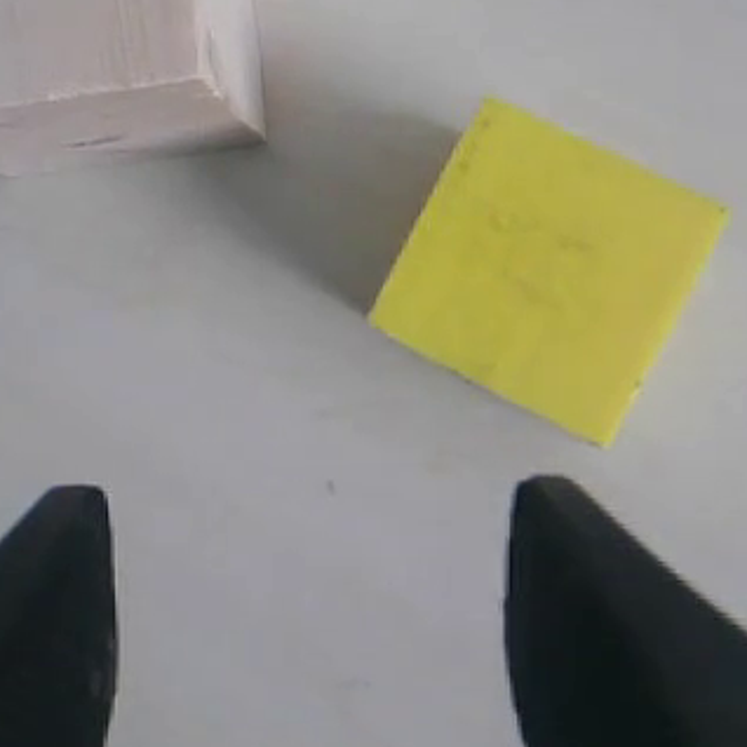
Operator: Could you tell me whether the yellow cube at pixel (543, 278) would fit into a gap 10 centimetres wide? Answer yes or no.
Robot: yes
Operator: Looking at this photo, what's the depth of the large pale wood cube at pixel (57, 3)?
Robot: approx. 26.3 centimetres
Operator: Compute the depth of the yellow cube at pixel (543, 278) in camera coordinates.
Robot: approx. 25.9 centimetres
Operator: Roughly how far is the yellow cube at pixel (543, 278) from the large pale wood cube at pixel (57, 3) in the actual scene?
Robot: approx. 12.6 centimetres
